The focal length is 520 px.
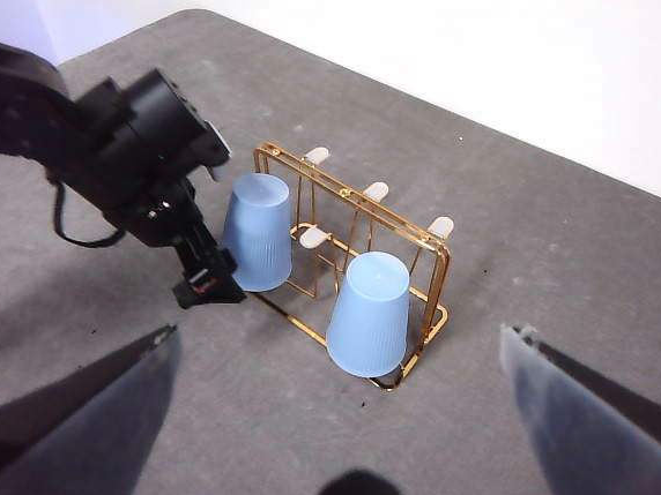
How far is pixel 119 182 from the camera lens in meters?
0.393

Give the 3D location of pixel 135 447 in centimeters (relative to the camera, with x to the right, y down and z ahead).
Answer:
(-3.9, 4.0, 10.8)

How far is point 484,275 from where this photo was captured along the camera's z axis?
0.644 metres

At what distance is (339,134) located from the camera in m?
0.814

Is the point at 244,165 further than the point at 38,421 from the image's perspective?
Yes

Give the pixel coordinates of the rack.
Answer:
(436, 276)

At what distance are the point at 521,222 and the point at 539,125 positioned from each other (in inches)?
7.44

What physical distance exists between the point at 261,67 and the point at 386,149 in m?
0.295

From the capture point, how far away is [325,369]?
55.3 centimetres

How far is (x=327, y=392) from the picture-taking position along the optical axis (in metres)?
0.537

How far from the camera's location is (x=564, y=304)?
0.619 metres

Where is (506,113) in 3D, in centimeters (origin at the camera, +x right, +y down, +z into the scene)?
(27.9, -21.3, 81.3)

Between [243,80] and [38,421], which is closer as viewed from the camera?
[38,421]

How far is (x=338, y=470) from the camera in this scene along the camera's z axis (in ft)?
1.602

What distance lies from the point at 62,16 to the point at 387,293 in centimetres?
121.8

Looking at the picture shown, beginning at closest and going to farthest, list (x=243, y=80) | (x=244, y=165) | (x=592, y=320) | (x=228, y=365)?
(x=228, y=365) < (x=592, y=320) < (x=244, y=165) < (x=243, y=80)

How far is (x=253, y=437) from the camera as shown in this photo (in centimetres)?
50.5

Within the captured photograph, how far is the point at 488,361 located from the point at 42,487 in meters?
0.540
